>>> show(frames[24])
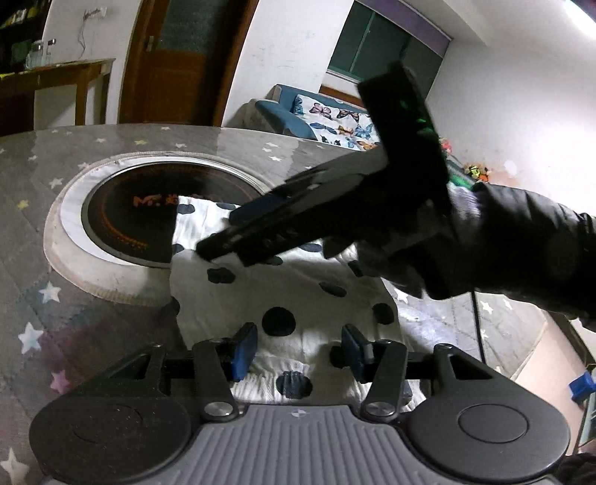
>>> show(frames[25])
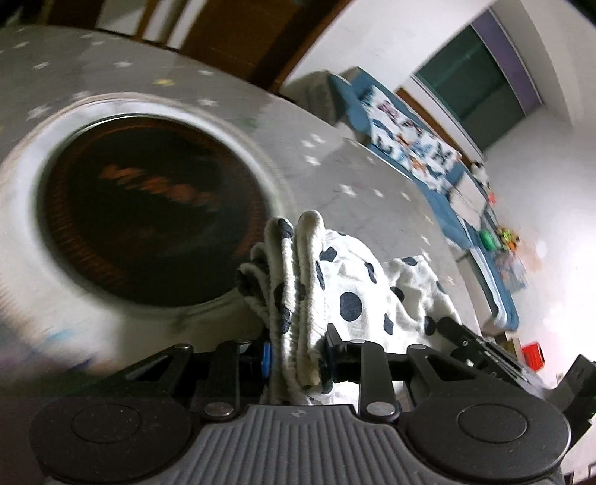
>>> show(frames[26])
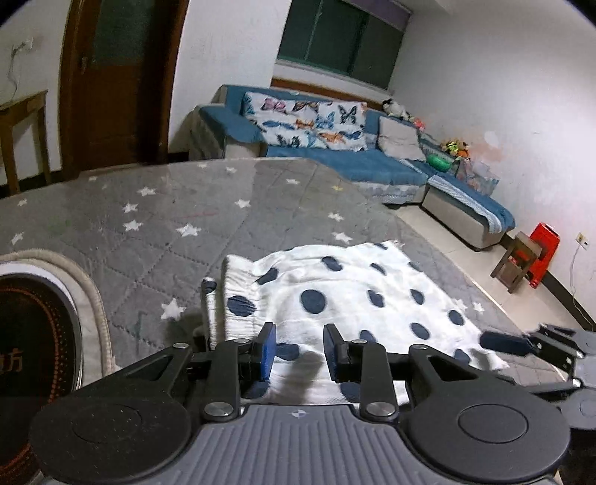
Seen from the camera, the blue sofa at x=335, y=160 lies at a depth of 1.82m.
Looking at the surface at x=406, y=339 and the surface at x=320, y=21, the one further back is the surface at x=320, y=21.
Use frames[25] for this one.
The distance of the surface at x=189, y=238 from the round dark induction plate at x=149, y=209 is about 0.04m.
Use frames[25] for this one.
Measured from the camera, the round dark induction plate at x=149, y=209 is 0.20m away.
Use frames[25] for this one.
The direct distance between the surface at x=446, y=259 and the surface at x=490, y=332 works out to 2.37m.
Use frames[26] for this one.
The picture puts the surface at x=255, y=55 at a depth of 1.65m.
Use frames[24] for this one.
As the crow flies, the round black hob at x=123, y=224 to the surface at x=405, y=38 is 3.93m.
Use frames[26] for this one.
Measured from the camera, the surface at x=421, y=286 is 0.29m away.
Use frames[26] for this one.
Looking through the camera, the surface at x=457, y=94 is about 2.39m away.
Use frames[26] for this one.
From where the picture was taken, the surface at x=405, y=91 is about 2.95m away.
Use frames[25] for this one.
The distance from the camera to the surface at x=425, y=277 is 0.27m.
